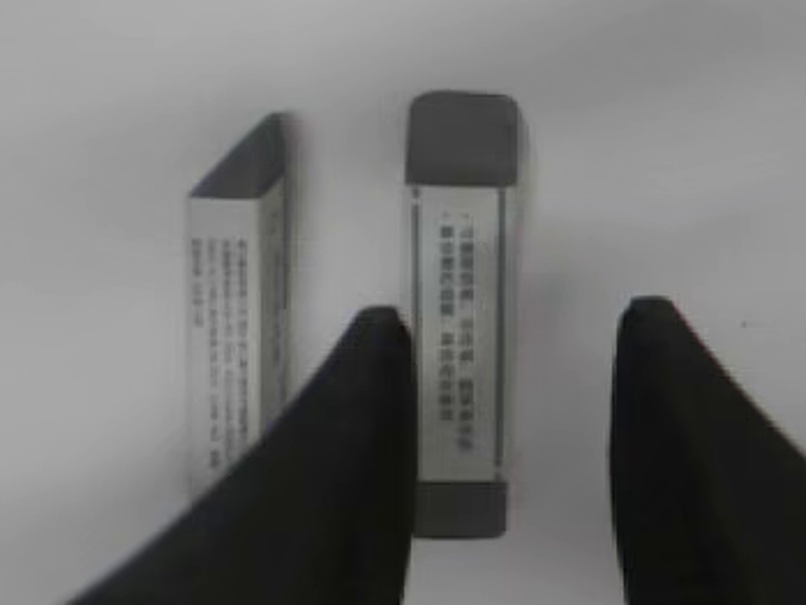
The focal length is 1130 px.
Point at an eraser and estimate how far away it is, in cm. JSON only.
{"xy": [460, 130], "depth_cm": 15.7}
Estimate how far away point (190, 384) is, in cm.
15.5
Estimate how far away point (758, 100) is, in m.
0.161
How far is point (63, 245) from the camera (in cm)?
16.6
